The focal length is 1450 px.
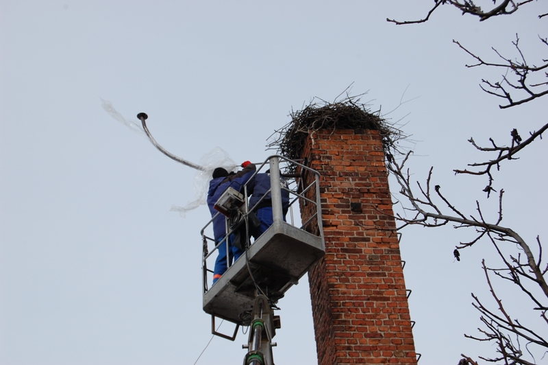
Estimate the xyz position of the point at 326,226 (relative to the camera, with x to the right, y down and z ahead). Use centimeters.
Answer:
(60, 51, 1669)

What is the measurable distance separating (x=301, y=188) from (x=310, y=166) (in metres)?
1.03

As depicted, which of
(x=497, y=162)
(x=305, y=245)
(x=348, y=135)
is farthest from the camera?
(x=348, y=135)

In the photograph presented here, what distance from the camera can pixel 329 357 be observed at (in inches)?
616

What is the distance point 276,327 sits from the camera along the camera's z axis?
15509 millimetres

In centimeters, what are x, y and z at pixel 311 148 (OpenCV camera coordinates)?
(47, -42, 1809)

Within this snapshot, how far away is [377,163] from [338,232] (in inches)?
63.2

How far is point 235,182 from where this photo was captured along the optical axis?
56.7 feet

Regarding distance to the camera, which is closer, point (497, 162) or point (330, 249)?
point (497, 162)

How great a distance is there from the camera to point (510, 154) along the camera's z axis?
963 centimetres

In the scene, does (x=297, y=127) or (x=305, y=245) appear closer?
(x=305, y=245)

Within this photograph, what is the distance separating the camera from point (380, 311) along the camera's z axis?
15.6m

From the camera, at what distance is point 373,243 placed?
1656 centimetres

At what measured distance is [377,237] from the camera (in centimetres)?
1667

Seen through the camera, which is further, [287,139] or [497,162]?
[287,139]

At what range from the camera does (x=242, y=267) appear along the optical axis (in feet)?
51.0

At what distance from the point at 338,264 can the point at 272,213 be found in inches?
52.0

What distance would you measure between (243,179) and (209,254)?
3.24 ft

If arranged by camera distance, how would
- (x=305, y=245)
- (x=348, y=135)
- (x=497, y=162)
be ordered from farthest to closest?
(x=348, y=135) > (x=305, y=245) > (x=497, y=162)

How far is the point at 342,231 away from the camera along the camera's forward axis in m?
16.7

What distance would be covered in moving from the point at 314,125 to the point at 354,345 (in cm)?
415

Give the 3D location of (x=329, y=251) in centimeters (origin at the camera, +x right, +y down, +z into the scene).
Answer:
(63, 77, 1633)

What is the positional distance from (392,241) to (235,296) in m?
1.92
